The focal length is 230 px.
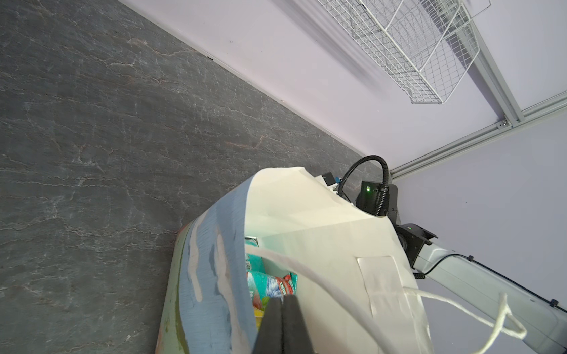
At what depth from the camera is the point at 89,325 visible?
0.249 meters

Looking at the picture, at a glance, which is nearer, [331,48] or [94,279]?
[94,279]

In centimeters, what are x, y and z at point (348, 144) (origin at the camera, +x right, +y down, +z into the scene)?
(22.4, -10.6, 79.3)

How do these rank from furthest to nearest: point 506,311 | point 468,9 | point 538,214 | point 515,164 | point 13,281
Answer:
1. point 515,164
2. point 538,214
3. point 468,9
4. point 506,311
5. point 13,281

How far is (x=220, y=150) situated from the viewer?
44.9 centimetres

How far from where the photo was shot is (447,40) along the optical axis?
51.4 centimetres

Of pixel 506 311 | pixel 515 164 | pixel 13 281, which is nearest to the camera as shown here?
pixel 13 281

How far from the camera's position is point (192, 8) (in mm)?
477

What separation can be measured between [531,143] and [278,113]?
0.727 m

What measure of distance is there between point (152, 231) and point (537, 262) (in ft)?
2.927

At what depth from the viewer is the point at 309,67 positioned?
0.583 meters

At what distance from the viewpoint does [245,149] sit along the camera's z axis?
49.2cm

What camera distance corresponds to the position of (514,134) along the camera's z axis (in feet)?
2.310

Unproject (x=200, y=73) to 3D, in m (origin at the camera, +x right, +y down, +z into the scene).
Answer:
(-0.181, -0.211, 0.489)

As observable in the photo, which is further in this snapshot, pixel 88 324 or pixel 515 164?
pixel 515 164

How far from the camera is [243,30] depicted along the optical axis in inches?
20.23

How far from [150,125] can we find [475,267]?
0.556 metres

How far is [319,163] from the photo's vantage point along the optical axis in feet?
2.121

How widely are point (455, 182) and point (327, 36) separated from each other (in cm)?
62.6

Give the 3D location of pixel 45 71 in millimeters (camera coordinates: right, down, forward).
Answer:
(-336, -140, 312)

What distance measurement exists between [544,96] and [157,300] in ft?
3.347

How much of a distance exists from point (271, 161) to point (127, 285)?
13.49 inches

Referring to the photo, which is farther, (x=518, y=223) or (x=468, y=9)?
(x=518, y=223)
